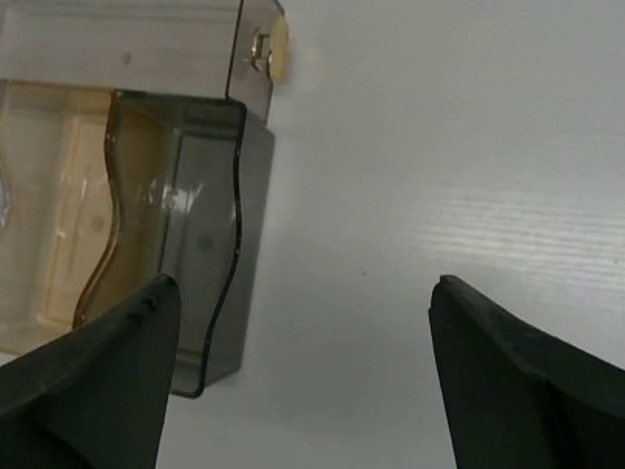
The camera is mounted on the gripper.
What's the camera's distance to point (525, 25)? Tell me briefly. Maybe 350 millimetres.
What's the camera's distance to point (343, 226)? Tell me briefly. Maybe 370 millimetres.
What's the camera's distance to point (260, 188)? Tell me briefly. Maybe 366 millimetres.
What's the camera's distance to point (608, 56)? Tell me briefly. Maybe 337 millimetres.
What's the camera's distance to point (485, 401)? Tell me briefly. Maybe 107 millimetres.
What's the camera's distance to point (590, 170)? Tell me briefly. Maybe 337 millimetres.
What's the distance from my viewpoint to point (494, 23)? Tell me briefly. Looks like 354 millimetres.
How far is point (590, 170) from point (525, 25)? Tell me briefly. Somewhere around 93 millimetres.
